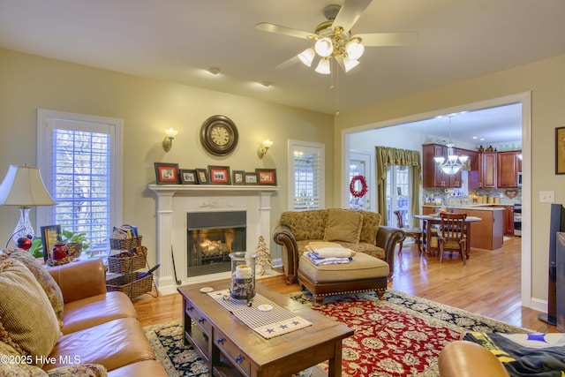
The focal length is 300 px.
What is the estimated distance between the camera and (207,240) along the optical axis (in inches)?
171

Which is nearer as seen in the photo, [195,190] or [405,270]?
[195,190]

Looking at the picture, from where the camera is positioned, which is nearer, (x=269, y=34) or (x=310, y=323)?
(x=310, y=323)

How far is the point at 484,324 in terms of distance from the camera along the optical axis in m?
2.81

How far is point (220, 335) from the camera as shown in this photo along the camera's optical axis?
5.77 ft

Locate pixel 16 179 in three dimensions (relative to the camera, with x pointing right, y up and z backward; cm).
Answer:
(-227, 8, -253)

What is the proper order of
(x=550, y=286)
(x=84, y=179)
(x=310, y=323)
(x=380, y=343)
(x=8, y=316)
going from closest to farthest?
1. (x=8, y=316)
2. (x=310, y=323)
3. (x=380, y=343)
4. (x=550, y=286)
5. (x=84, y=179)

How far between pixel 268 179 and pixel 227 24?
8.35 ft

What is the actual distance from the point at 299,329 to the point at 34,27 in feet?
10.9

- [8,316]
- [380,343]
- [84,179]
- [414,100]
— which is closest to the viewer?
[8,316]

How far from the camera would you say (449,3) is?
2.27 meters

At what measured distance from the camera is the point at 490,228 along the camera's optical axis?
21.0ft

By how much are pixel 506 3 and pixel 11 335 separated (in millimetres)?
3619

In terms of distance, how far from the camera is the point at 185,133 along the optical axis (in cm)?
409

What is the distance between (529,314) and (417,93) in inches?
120

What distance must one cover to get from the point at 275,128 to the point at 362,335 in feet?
11.0

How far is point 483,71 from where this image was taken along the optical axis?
3555 mm

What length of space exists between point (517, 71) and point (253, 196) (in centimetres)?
368

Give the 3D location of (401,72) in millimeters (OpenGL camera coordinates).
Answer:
(1440, 1403, -3605)

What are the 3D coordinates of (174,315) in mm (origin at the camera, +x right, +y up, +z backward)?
(-1101, -1294, -3025)

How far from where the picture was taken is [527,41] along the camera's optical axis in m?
2.85

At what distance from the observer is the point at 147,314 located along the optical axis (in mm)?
3045

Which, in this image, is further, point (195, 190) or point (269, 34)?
point (195, 190)
